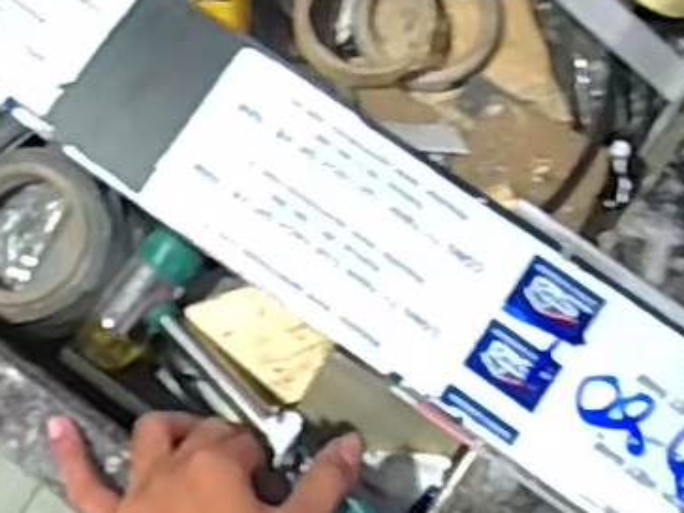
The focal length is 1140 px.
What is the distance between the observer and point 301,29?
2.384ft

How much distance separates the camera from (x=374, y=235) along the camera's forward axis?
0.587 meters

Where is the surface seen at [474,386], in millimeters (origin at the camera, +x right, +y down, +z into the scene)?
(66, 64, 576)

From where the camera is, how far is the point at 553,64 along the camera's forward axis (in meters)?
0.746

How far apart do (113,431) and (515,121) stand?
31.1 cm

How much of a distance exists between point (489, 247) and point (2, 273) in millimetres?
332

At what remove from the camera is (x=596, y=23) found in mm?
722

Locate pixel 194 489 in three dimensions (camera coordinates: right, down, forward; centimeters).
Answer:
(-7.3, 11.5, 57.8)

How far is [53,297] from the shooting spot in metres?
0.706

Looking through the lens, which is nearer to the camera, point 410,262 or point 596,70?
point 410,262

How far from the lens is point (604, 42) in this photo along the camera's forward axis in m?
0.725

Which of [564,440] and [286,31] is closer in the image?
[564,440]

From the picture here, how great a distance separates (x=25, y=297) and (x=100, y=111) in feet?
0.565

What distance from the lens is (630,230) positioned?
2.115 ft

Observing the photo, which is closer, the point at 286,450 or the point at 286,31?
the point at 286,450

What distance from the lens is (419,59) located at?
0.749 meters

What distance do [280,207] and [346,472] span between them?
14.2 centimetres

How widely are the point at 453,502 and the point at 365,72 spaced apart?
0.937 feet

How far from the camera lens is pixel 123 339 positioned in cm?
69.7

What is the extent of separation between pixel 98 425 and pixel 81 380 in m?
0.067

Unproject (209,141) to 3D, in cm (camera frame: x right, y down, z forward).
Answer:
(-7.0, -6.1, 59.8)
